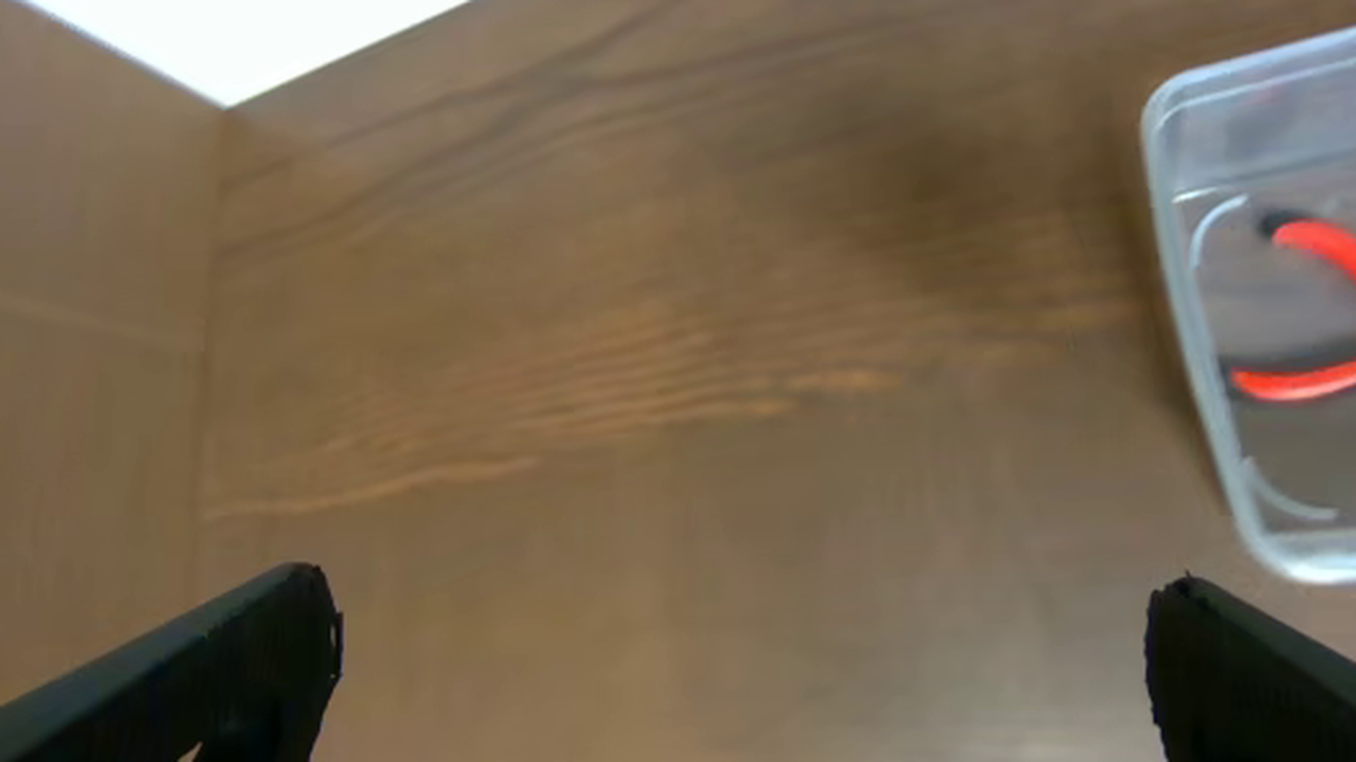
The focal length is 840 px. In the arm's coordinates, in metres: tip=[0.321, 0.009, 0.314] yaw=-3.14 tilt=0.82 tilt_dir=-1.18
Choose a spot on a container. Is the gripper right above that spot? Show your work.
Container: pixel (1293, 129)
Spot straight below the gripper: (996, 581)
Offset right in the image ≈ 0.137 m
Offset up in the image ≈ 0.183 m
Image right, in the arm's axes = (cos(yaw), sin(yaw)) = (cos(-3.14), sin(-3.14)) = (-1.000, -0.002)
Image up, in the arm's axes = (-sin(yaw), cos(yaw)) = (0.002, -1.000)
Move = offset right · image right + offset up · image up = 0.137 · (-1.000, -0.002) + 0.183 · (0.002, -1.000) = (-0.137, -0.183) m
Goal = tip + move = (0.321, 0.009) + (-0.137, -0.183) = (0.184, -0.174) m
Length of the move = √((-0.137)² + (-0.183)²) = 0.229 m
Lined up (within 0.02 m)? 0.229 ≥ 0.02, so no
